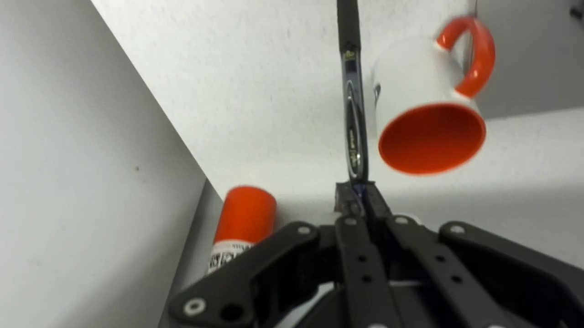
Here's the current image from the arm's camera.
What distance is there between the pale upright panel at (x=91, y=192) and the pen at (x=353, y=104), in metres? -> ~0.348 m
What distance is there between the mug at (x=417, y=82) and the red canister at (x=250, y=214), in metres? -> ~0.304 m
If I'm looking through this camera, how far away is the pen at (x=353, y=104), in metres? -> ~0.164 m
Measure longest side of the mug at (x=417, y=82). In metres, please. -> ~0.123 m
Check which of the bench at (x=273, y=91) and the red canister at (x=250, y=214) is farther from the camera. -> the red canister
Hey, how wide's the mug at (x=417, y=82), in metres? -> ~0.087 m
